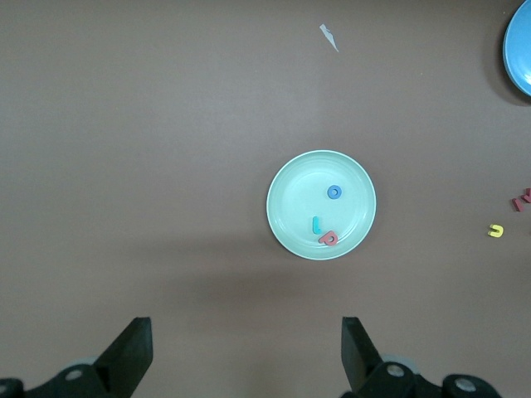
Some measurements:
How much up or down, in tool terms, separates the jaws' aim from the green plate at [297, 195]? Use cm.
Up by 3.9 centimeters
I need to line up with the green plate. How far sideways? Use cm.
Right by 6.3 centimeters
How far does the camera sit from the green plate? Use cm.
58.5 centimeters
